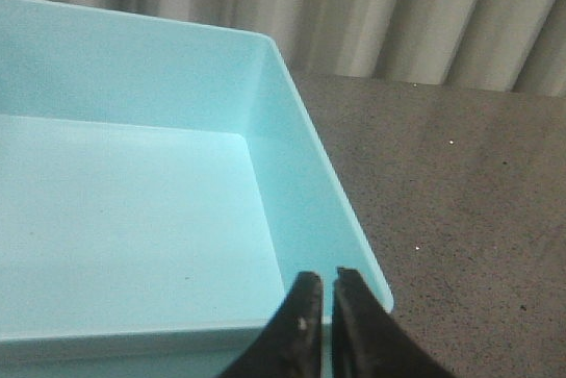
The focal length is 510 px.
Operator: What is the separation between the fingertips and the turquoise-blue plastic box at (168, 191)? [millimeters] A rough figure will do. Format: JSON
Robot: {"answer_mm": 316}
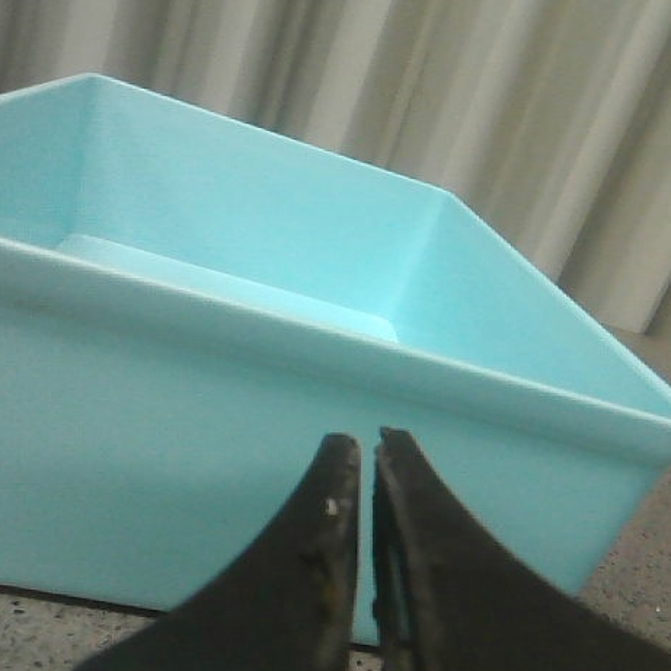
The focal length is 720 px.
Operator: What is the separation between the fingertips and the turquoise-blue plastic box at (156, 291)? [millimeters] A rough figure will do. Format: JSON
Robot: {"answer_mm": 78}
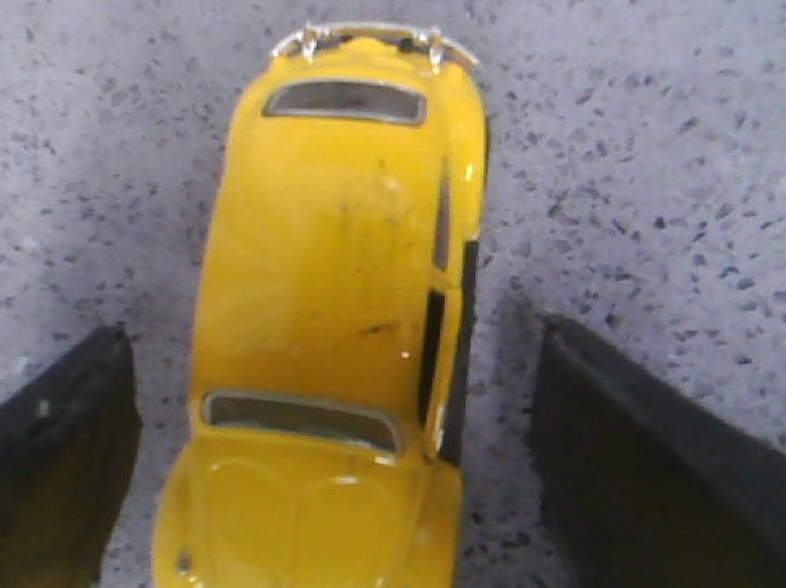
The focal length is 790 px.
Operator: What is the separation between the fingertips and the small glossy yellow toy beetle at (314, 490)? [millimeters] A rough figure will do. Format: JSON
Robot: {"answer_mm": 10}
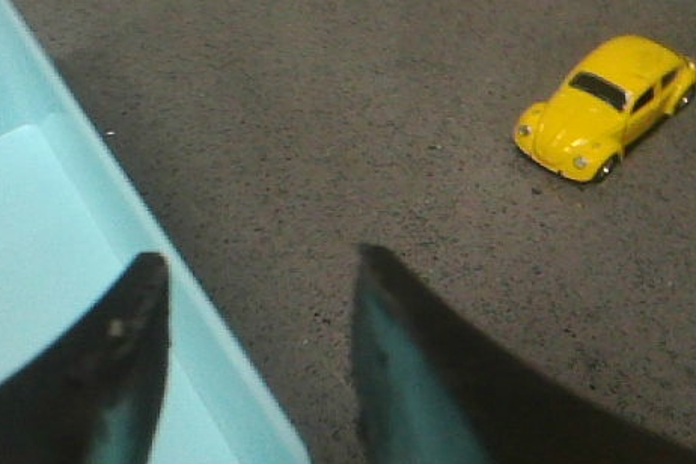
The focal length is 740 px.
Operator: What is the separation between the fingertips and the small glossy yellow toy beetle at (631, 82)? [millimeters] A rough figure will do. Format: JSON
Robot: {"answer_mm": 317}
